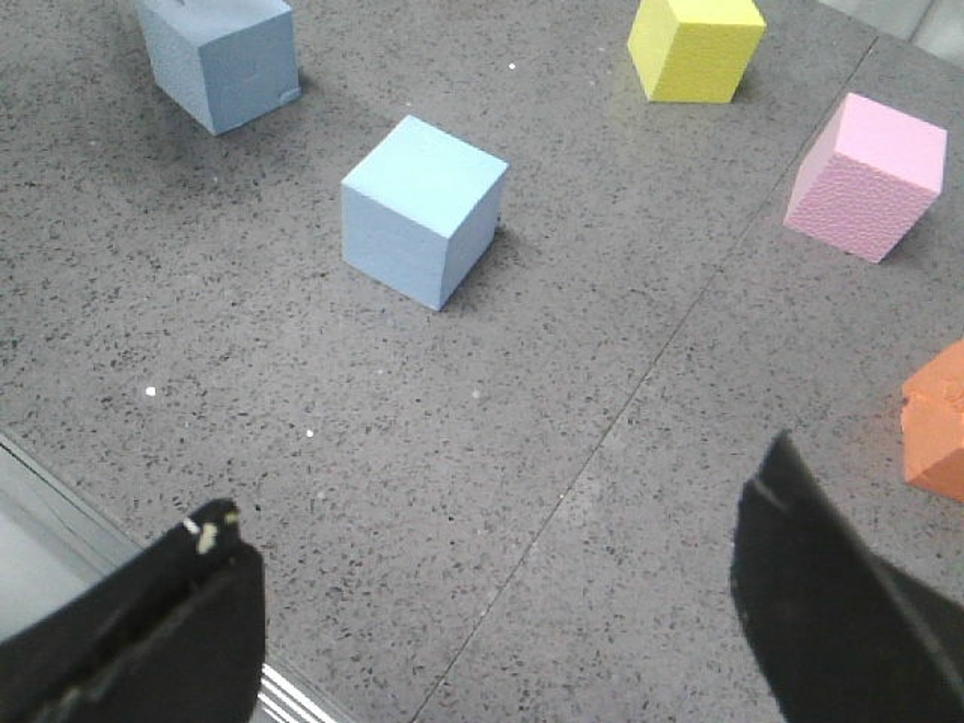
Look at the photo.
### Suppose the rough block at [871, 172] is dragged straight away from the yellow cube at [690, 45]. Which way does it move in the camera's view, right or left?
right

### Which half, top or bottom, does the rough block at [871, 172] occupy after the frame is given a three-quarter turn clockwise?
top

